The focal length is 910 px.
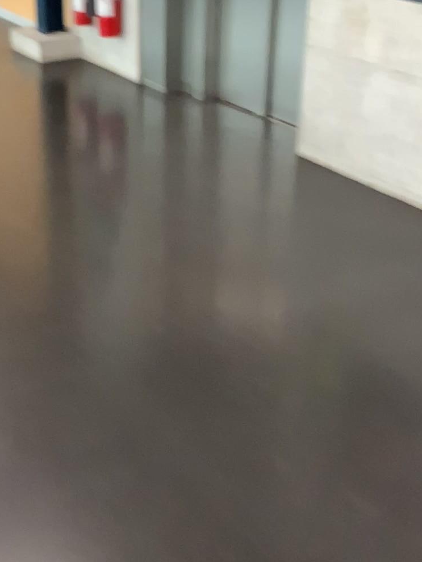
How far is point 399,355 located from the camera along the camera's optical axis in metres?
2.88

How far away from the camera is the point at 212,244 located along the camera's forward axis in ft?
11.7

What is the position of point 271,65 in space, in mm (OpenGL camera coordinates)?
(332, 1177, -4947)

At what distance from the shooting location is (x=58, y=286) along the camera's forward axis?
3.20m

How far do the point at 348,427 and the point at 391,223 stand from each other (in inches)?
57.8

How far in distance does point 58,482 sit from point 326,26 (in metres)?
2.63

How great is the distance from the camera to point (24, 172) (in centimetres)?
421

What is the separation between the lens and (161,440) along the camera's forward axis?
2.45 m

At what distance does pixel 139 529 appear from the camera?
214 cm

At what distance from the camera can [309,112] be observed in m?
4.37

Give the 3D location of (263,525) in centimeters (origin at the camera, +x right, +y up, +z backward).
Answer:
(12, -57, -218)

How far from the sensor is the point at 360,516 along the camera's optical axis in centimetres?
222

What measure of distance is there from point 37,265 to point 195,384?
0.95 meters

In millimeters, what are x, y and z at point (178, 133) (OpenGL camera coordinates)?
(-174, 779, -4786)

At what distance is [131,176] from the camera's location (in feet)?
13.7
